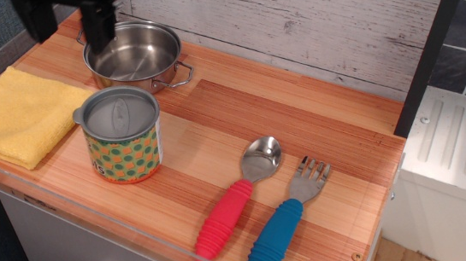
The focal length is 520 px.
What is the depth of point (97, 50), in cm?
41.3
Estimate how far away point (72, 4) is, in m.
0.397
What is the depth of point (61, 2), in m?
0.400
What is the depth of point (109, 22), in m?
0.416
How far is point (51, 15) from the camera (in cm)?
43.9
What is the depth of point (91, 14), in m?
0.384
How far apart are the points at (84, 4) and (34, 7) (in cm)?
5.9
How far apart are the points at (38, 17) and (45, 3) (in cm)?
1.4
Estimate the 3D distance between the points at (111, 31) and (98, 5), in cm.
4.2
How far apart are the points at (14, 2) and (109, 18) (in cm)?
7.5
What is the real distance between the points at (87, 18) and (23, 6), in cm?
5.8
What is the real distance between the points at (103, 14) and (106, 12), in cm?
0.3
